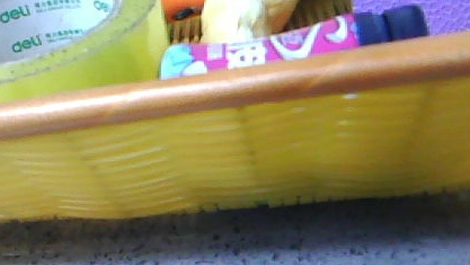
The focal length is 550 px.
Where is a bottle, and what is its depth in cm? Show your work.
Pixel: (349, 31)
Endpoints: (161, 65), (423, 18)
Span in the image = sqrt((423 - 161)**2 + (65 - 18)**2) = 266 px
True span ~ 7.8 cm
Depth = focal length * true span / span in the image = 550 * 7.8 / 266 = 16.1 cm
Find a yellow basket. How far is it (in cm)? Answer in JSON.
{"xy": [435, 114], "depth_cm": 12.8}
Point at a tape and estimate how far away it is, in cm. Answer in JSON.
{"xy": [56, 31], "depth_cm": 26.5}
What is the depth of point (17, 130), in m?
0.134
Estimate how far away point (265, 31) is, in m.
0.245
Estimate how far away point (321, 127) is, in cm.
13.5
